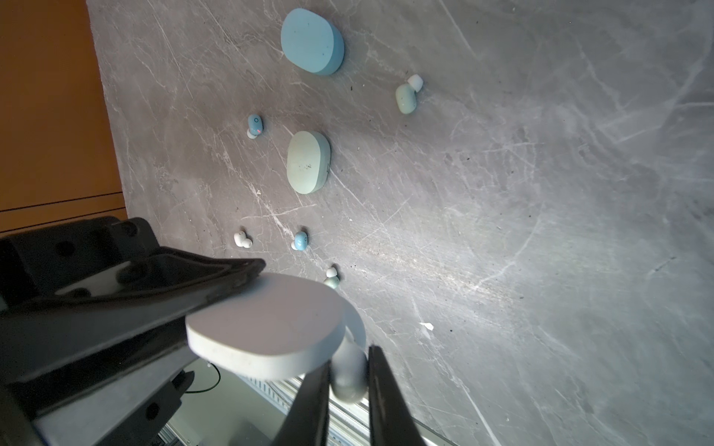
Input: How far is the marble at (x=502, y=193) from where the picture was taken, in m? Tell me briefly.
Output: Looking through the camera, the marble at (x=502, y=193) is about 0.195 meters away.
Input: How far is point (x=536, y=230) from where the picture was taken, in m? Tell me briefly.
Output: Looking through the camera, point (x=536, y=230) is about 0.190 meters away.
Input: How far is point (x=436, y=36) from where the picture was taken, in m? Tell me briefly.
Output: Looking through the camera, point (x=436, y=36) is about 0.191 meters away.
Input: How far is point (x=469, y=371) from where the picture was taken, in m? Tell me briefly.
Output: Looking through the camera, point (x=469, y=371) is about 0.245 meters away.
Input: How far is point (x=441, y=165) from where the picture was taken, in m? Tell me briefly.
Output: Looking through the camera, point (x=441, y=165) is about 0.211 meters away.
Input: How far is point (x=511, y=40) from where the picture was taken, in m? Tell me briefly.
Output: Looking through the camera, point (x=511, y=40) is about 0.171 meters away.
